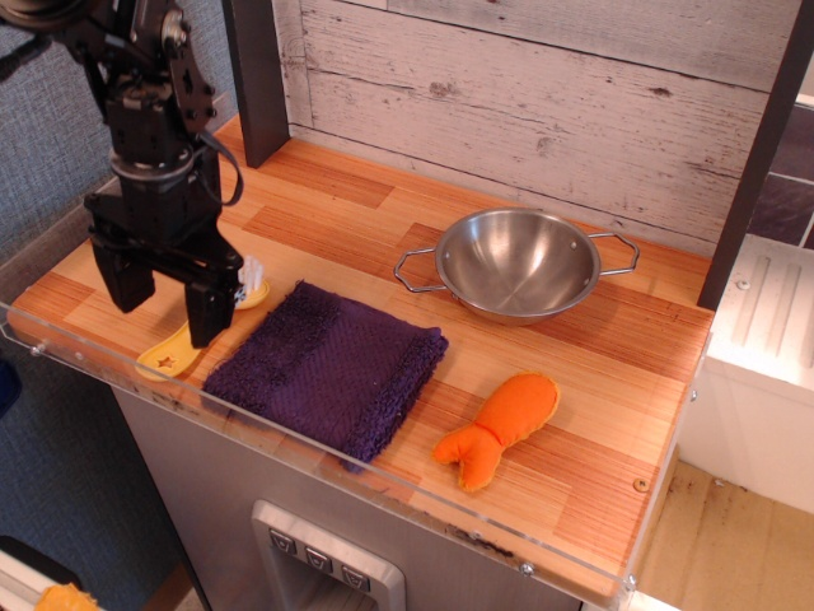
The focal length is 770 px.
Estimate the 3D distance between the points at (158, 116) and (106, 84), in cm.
3.4
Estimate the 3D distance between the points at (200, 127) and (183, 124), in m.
0.019
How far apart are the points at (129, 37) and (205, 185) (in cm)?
11.1
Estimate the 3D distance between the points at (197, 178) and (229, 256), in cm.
4.4
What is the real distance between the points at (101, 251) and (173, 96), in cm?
11.9
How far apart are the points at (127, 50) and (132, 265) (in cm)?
16.5
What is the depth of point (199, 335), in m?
0.430
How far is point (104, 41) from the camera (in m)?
0.302
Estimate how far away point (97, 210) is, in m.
0.420
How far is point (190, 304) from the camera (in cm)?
41.6
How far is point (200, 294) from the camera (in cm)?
40.6
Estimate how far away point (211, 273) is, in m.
0.406
